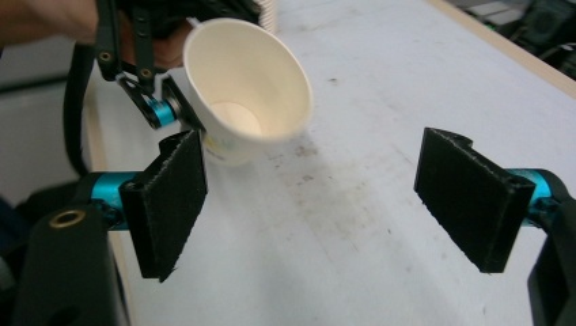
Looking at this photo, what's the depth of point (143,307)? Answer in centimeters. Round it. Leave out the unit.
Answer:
21
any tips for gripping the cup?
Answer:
squeeze gently so it doesn't get crushed
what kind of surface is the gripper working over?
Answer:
a whitish tabletop with some stains
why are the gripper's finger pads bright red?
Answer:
they aren't red, they're black
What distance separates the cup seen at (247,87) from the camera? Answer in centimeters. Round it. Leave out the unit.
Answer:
22
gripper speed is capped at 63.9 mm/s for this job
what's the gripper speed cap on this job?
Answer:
the gripper speed is capped at 63.9 mm/s.
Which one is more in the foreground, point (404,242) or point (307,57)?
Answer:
point (404,242)
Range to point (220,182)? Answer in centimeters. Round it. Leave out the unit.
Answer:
27
